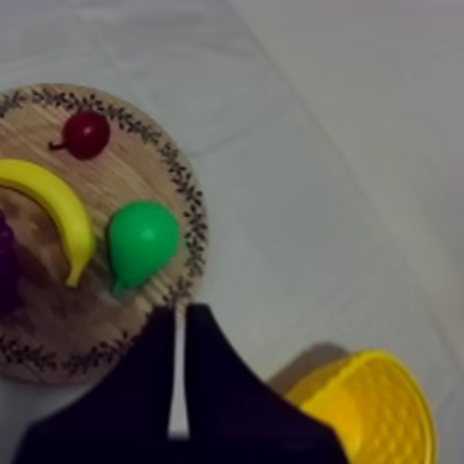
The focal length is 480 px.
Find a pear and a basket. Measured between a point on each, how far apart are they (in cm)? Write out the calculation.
Pear: pixel (141, 241), depth ≈ 42.2 cm
Basket: pixel (377, 409), depth ≈ 49.0 cm
Difference across the image ≈ 31.7 cm
Depth difference = 49.0 - 42.2 = 6.8 cm
Total distance = √(difference across the image² + depth difference²) = √(31.7² + 6.8²) = 32.4 cm
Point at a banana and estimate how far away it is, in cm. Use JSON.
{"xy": [68, 214], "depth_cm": 42.8}
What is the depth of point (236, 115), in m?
0.564
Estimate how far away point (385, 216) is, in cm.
59.8
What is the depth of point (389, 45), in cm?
48.9
